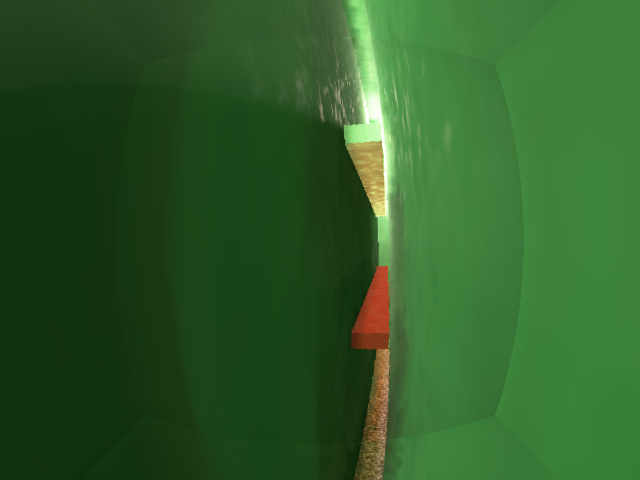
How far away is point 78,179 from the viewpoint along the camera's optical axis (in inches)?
2.54

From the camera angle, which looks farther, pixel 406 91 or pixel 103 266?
pixel 406 91

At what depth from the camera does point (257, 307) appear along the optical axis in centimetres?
20.2

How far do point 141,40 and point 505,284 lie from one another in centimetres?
18.4

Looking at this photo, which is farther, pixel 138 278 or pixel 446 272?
pixel 446 272

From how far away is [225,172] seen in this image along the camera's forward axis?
0.539 ft

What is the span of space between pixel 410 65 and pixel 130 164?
235 millimetres

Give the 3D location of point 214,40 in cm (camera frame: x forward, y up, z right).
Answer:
(13.6, 14.2, -7.5)

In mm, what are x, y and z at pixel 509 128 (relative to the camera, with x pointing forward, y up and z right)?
(53, 31, 52)

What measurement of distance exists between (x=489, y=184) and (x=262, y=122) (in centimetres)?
20.1

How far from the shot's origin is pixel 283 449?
0.718 feet

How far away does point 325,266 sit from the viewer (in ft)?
1.422

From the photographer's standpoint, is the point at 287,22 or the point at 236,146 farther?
the point at 287,22

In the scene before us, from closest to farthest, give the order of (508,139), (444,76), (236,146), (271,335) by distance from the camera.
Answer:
(508,139), (444,76), (236,146), (271,335)

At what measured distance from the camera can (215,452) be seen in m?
0.121

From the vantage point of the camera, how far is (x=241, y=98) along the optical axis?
0.589ft

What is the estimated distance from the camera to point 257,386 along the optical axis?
18.8 cm

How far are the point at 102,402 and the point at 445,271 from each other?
193mm

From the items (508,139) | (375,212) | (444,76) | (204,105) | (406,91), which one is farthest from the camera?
(375,212)

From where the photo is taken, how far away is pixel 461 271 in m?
0.114

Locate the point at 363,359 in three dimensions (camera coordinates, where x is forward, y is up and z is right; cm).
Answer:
(109.7, -55.0, 20.0)

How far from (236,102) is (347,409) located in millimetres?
779

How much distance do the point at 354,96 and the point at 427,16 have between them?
1.241m
